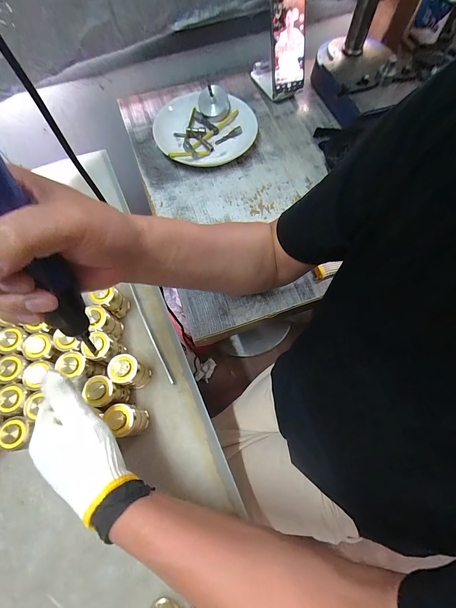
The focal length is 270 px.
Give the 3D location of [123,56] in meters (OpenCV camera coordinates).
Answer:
(-0.200, -0.469, 0.566)

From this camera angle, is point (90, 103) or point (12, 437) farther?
point (90, 103)

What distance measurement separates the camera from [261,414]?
21.07 inches

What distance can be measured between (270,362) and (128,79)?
3.268ft

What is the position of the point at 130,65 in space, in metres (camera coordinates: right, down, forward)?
(-0.195, -0.473, 0.589)

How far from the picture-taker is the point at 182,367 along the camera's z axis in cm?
41.9

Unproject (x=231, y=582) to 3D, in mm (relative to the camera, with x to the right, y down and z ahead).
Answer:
(3, 224, 203)

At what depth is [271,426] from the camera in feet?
1.704

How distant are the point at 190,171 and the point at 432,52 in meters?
0.561

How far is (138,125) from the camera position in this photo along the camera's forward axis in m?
0.614

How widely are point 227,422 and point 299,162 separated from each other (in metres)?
0.540

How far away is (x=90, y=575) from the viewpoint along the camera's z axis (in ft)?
1.030

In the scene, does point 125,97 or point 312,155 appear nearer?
point 312,155

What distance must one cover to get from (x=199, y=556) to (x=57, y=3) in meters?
0.738

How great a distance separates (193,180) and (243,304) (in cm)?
27.3

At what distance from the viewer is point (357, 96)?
0.557 metres

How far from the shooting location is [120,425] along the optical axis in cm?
32.5

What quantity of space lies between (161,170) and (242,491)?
0.593 metres

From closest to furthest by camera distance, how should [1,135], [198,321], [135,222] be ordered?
1. [135,222]
2. [198,321]
3. [1,135]

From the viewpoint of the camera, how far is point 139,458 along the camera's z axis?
35.8 cm

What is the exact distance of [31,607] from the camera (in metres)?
0.300

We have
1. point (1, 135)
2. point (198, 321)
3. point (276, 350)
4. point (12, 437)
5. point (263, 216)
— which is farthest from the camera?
point (276, 350)

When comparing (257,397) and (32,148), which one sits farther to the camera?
(32,148)
